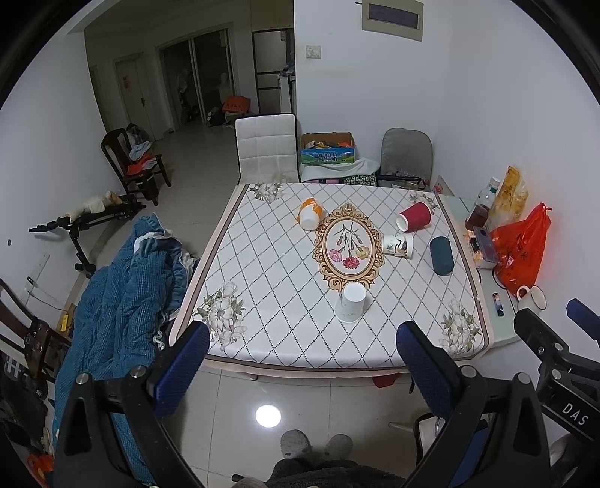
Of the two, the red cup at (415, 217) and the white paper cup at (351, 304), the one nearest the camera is the white paper cup.
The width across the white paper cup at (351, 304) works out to 5.2cm.
